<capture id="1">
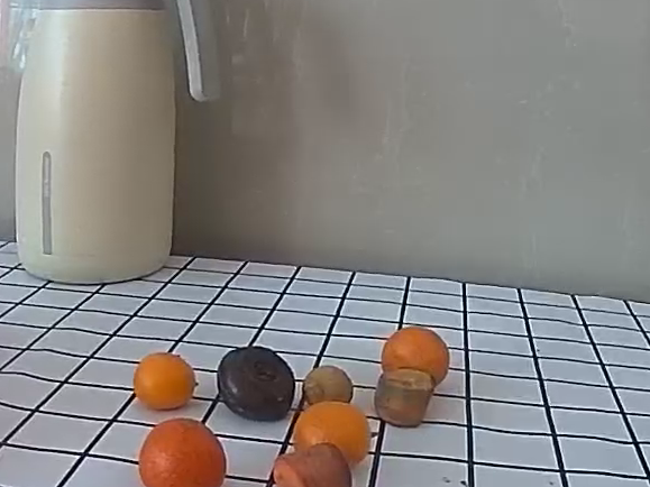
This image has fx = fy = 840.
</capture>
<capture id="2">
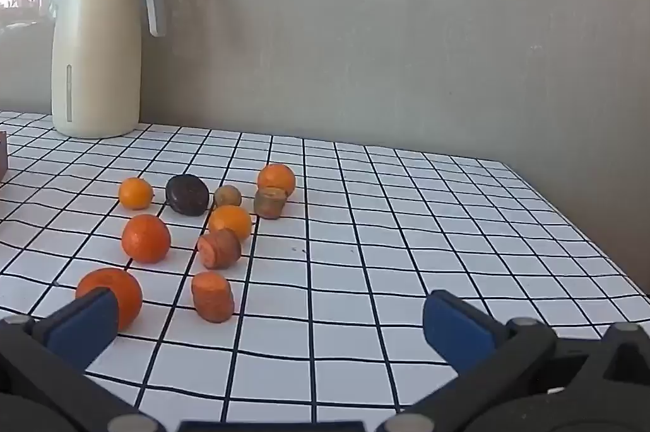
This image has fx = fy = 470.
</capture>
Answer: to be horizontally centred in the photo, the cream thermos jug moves right.
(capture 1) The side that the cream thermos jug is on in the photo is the left.
